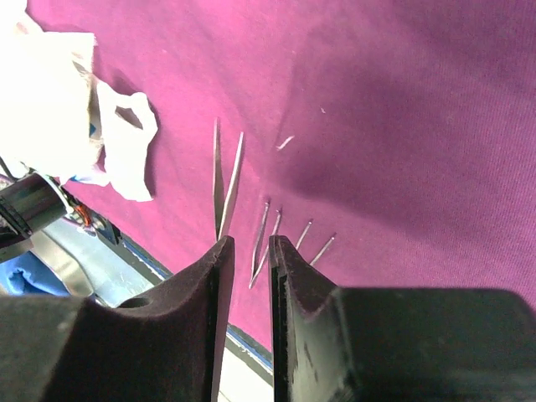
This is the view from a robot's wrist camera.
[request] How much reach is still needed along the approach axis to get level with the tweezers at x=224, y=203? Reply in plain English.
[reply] About 55 mm.
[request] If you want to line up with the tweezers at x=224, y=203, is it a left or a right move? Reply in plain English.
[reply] Left, as far as I can tell.
